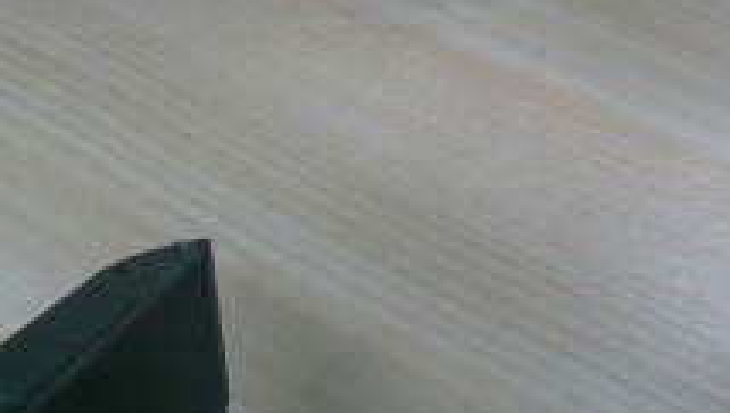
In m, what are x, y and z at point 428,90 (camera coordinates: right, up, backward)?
(0.012, 0.021, -0.134)

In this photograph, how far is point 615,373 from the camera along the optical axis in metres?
0.10

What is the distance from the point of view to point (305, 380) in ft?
0.36

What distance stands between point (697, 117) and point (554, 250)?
0.124 feet

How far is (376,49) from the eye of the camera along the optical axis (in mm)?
140

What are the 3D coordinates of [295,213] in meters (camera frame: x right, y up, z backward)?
(-0.011, -0.001, -0.125)

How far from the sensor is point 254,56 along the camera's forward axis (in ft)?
0.47

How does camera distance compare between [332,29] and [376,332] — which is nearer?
[376,332]

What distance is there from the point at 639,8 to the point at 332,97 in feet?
0.20

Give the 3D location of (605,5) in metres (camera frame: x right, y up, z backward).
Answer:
(0.047, 0.039, -0.139)

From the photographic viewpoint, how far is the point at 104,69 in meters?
0.15

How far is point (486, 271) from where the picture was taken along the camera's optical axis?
0.378 ft

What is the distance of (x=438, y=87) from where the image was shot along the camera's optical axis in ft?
0.44

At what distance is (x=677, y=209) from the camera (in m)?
0.12

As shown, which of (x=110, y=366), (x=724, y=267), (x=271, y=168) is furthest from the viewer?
(x=271, y=168)

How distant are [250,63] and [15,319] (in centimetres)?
5.7

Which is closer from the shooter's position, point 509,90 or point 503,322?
point 503,322

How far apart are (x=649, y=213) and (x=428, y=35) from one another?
0.176 ft

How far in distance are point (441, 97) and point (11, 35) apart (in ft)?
0.27

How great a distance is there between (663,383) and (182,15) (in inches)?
4.34

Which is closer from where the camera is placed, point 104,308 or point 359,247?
point 104,308

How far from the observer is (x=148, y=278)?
0.257 feet

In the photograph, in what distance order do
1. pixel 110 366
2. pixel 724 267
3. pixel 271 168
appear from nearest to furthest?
pixel 110 366 → pixel 724 267 → pixel 271 168
